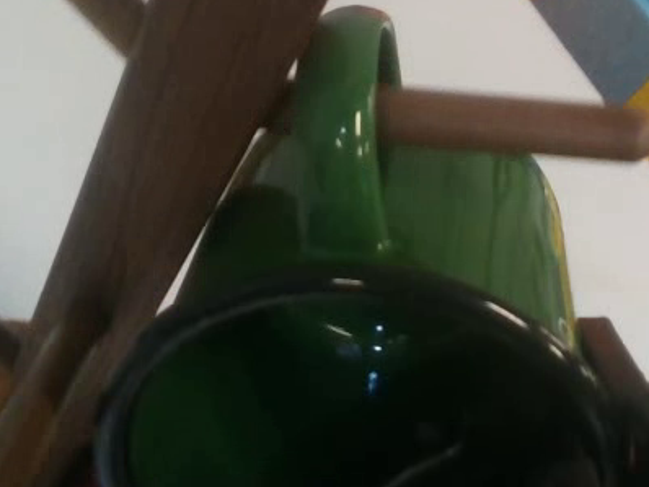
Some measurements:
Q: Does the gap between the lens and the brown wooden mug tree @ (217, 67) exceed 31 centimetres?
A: no
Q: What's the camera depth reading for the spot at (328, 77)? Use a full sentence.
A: In camera coordinates, the spot at (328, 77) has a depth of 15.2 centimetres.
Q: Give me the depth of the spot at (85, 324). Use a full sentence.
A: The range from the camera to the spot at (85, 324) is 20.3 centimetres.
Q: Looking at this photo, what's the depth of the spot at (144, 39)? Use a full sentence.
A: The distance between the camera and the spot at (144, 39) comes out to 14.9 centimetres.
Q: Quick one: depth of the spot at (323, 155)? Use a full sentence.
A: In this image, the depth of the spot at (323, 155) is roughly 14.5 centimetres.
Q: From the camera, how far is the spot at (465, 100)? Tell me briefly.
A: The spot at (465, 100) is at a depth of 15.6 centimetres.
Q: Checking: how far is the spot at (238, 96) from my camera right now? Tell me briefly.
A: The spot at (238, 96) sits 15.2 centimetres from the camera.
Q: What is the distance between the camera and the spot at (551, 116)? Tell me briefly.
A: The camera depth at the spot at (551, 116) is 15.2 centimetres.
